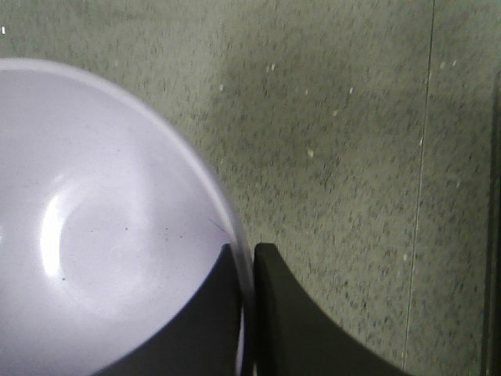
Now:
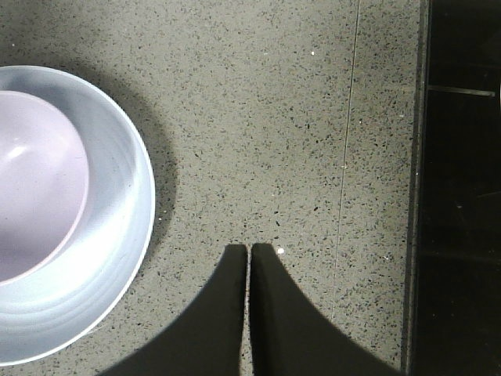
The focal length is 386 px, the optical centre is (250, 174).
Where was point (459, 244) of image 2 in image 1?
out of view
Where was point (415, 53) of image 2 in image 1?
[485, 231]
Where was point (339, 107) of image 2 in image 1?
[399, 290]
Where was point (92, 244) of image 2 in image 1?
out of view
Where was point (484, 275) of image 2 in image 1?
out of view
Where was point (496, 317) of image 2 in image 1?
out of view
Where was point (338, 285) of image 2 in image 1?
out of view
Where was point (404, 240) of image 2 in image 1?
out of view
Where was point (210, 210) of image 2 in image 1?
out of view
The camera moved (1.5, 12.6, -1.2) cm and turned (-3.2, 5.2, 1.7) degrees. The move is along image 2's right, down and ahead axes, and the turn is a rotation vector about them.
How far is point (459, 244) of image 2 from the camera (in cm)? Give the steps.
Same point in image 1: out of view, so can't triangulate
Estimated depth: about 30.0 cm
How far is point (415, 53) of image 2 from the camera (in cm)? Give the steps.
Same point in image 1: (485, 231)
Lens distortion: small
Corrected for the turn = (485, 231) rotated by (3.2, -5.2, -1.7) degrees = (439, 201)
Parallax in y = 201 - 53 = 148 px
Pixels from centre = 201 - 174 = 27 px
Depth = (focal length * move down - pixels from centre * move ahead) / parallax = (386 * 12.6 - 27 * (-1.2)) / 148 = (4863.6 - (-32.4)) / 148 = 4896 / 148 = 33.1 cm
